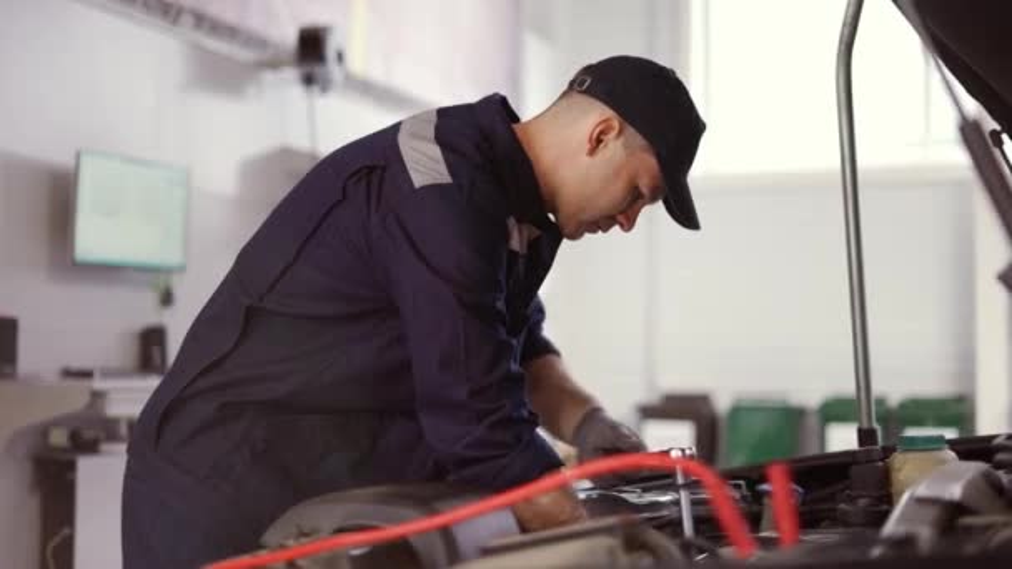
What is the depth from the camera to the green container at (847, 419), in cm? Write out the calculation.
Opposite edges: (819, 422), (891, 422)
Physical size parallel to the image plane: about 34.3 cm
Apparent size = 891 - 819 = 72 px
Focal length: about 1250 px
Distance = focal length * physical size / apparent size = 1250 * 34.3 / 72 = 595.5 cm
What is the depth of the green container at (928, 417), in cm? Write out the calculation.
Opposite edges: (892, 416), (972, 414)
Physical size parallel to the image plane: about 36.5 cm
Apparent size = sqrt((972 - 892)^2 + (416 - 414)^2) = 80 px
Distance = focal length * physical size / apparent size = 1250 * 36.5 / 80 = 570.3 cm
